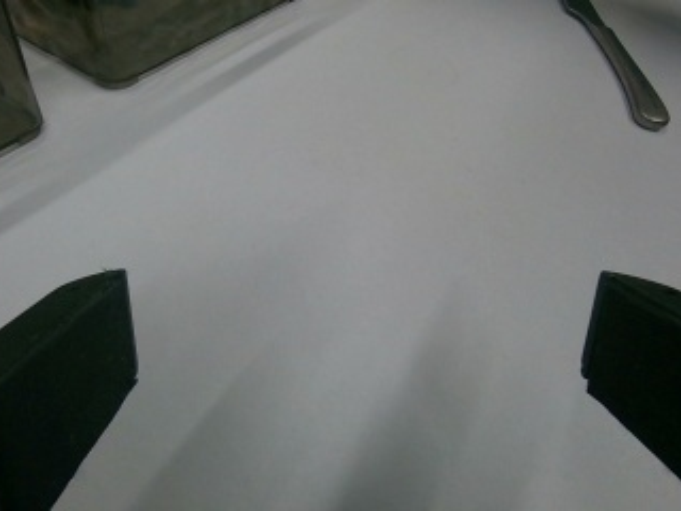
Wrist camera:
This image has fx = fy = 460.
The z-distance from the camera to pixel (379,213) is 18.1 cm.
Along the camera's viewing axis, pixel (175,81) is 20.8 cm out.
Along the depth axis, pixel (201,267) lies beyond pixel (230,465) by 3.4 cm.
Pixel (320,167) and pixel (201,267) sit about 6.8 cm from each other.
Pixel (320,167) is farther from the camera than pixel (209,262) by 3.9 cm.
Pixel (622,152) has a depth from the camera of 24.1 cm.
